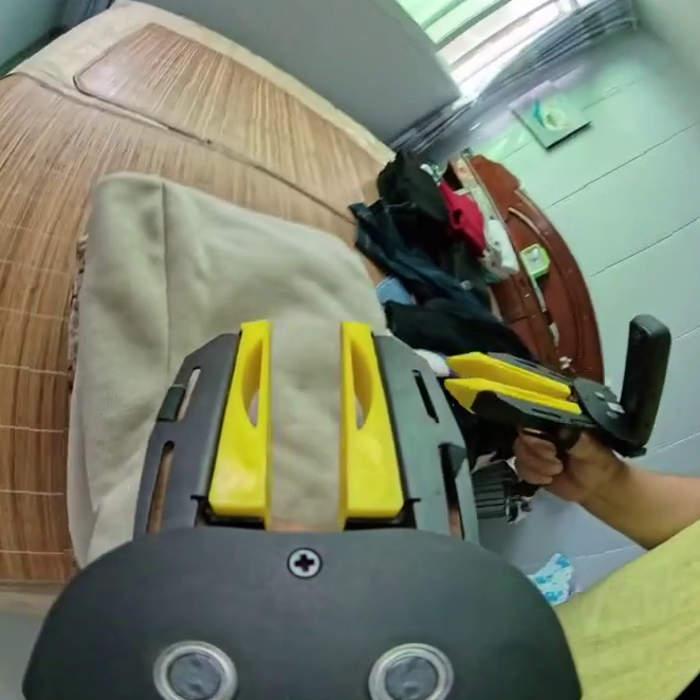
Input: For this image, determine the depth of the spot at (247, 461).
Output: 7 centimetres
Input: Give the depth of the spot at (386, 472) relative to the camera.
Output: 7 centimetres
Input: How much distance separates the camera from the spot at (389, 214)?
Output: 83 centimetres
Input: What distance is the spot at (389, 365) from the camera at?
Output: 10 centimetres
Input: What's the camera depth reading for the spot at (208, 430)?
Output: 7 centimetres
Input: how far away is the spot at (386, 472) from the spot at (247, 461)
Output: 3 centimetres
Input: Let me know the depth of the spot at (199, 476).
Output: 6 centimetres
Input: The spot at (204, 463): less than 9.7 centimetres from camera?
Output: Yes
